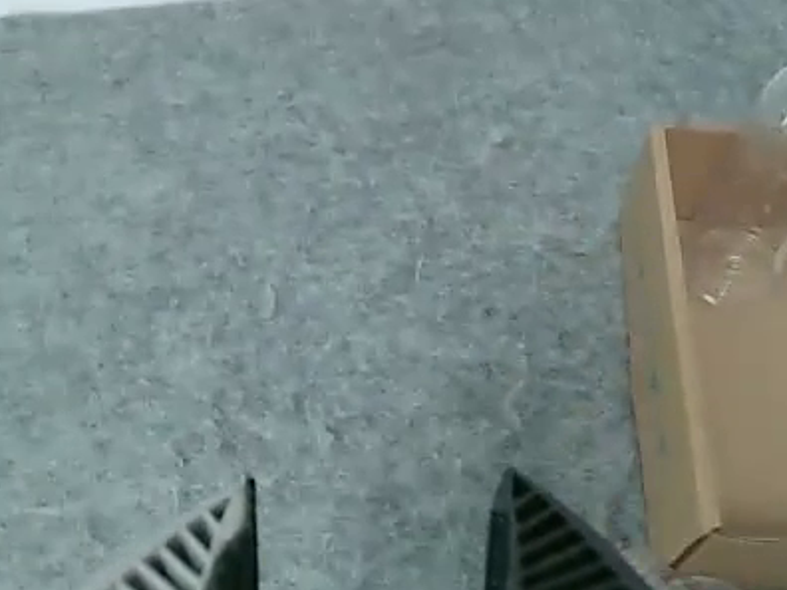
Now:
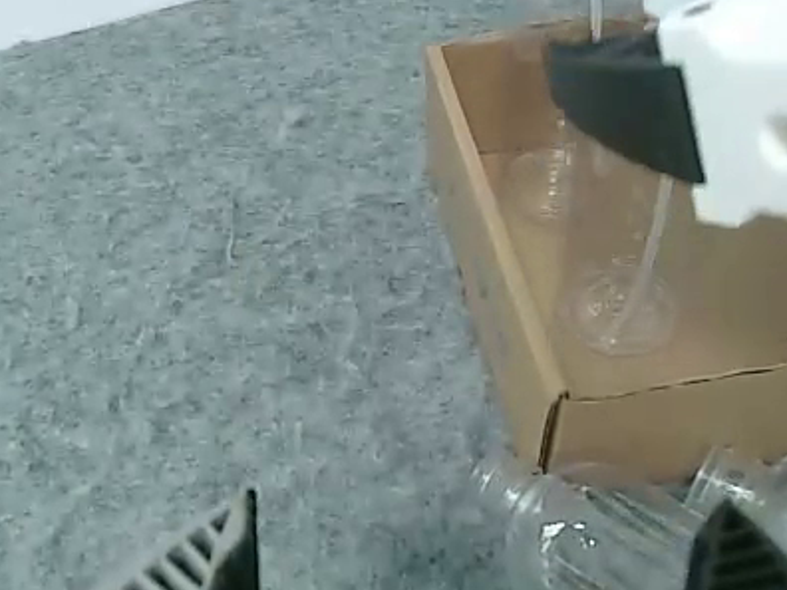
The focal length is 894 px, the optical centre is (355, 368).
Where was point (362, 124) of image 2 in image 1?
[560, 158]
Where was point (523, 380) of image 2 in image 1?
[678, 494]
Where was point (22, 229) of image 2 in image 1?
[231, 203]
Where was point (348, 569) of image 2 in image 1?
out of view
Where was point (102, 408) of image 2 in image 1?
[287, 404]
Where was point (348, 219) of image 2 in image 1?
[532, 260]
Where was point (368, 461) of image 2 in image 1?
hidden
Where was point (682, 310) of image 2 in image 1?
out of view
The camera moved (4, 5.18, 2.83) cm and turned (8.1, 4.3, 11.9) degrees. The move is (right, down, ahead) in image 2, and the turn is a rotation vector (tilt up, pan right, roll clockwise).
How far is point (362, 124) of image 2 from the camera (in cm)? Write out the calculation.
Match in image 1: (560, 158)
Lens distortion: small
Corrected for the turn = (560, 158) rotated by (-8.1, -4.3, -11.9) degrees = (454, 260)
Parallax in y = 260 - 124 = 136 px
Pixels from centre = 260 - 368 = -108 px
Depth = (focal length * move down - pixels from centre * move ahead) / parallax = (894 * 5.18 - (-108) * 2.83) / 136 = (4630.92 - (-305.64)) / 136 = 4936.56 / 136 = 36.3 cm
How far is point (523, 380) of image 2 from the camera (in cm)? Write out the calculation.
Match in image 1: (678, 494)
Lens distortion: small
Corrected for the turn = (678, 494) rotated by (-8.1, -4.3, -11.9) degrees = (643, 557)
Parallax in y = 557 - 380 = 177 px
Pixels from centre = 557 - 368 = 189 px
Depth = (focal length * move down - pixels from centre * move ahead) / parallax = (894 * 5.18 - 189 * 2.83) / 177 = (4630.92 - 534.87) / 177 = 4096.05 / 177 = 23.1 cm
